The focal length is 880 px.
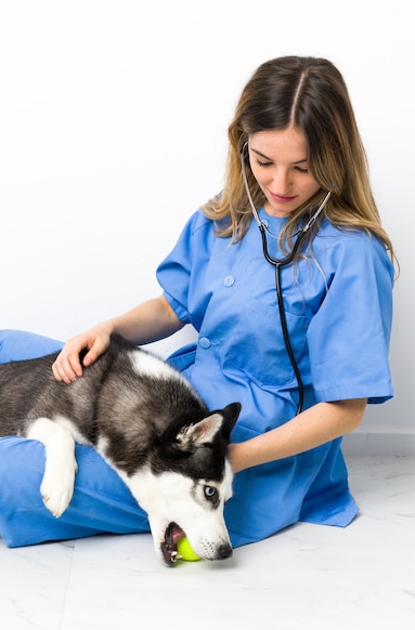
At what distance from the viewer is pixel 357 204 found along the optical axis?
2357 millimetres

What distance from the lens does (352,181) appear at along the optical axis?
231cm

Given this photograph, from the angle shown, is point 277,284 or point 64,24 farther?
point 64,24

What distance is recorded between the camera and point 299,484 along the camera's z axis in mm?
2439

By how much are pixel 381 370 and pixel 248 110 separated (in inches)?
29.5

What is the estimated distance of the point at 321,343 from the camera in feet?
7.51

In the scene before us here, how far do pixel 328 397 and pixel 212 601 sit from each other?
588 millimetres

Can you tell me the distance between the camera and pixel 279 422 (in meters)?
2.39

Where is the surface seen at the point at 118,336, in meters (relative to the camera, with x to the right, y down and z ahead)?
(-0.26, 0.06, 2.56)

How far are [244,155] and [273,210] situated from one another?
172 mm

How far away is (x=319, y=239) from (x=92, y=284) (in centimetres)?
102

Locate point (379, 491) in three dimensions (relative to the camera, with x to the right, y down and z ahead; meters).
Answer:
(0.54, 0.55, 2.77)

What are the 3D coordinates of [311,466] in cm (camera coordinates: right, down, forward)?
(29, 42, 246)

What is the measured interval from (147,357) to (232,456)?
15.7 inches

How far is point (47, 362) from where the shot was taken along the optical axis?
2589 mm

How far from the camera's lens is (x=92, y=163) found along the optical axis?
9.81 feet

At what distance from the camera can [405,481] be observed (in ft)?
9.45

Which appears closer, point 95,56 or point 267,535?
point 267,535

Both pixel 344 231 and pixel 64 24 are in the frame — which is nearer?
pixel 344 231

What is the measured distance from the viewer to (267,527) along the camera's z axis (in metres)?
2.37

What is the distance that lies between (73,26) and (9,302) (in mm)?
966
